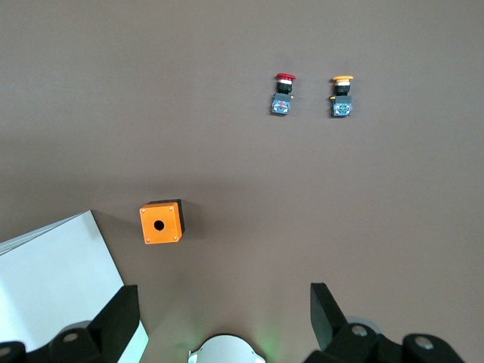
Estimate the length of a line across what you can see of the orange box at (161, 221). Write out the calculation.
Real size: about 8.5 cm
Edge pixels: (141, 223), (183, 220)
Size in the image = sqrt((183 - 141)^2 + (223 - 220)^2) = 42 px
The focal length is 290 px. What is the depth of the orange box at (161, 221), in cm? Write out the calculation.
Depth = focal length * real size / size in the image = 290 * 8.5 / 42 = 58.7 cm
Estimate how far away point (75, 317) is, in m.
0.503
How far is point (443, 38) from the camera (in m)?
0.571
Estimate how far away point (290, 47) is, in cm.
58.7
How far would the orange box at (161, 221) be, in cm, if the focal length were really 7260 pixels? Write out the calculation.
Depth = focal length * real size / size in the image = 7260 * 8.5 / 42 = 1469.3 cm
